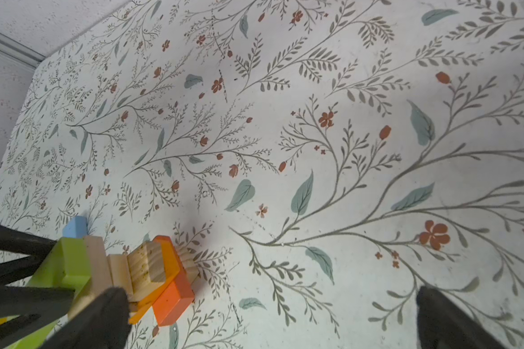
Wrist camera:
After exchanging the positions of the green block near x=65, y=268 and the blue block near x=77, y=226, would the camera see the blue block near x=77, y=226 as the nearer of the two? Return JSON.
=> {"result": "yes"}
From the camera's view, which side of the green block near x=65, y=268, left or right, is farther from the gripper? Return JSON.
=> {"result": "left"}
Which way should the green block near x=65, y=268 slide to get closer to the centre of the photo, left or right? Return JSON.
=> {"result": "right"}
